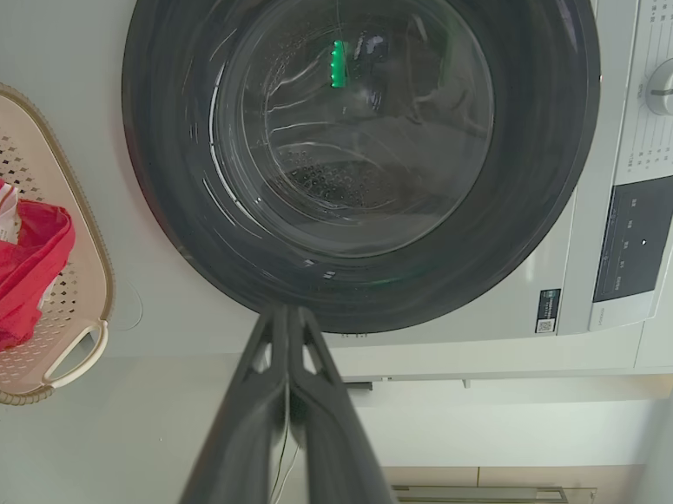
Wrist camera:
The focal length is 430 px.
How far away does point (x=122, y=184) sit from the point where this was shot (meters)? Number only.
0.501
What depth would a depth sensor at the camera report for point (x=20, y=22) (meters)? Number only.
0.439
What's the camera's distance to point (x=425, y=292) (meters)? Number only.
0.525
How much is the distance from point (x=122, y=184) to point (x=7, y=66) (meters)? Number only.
0.180
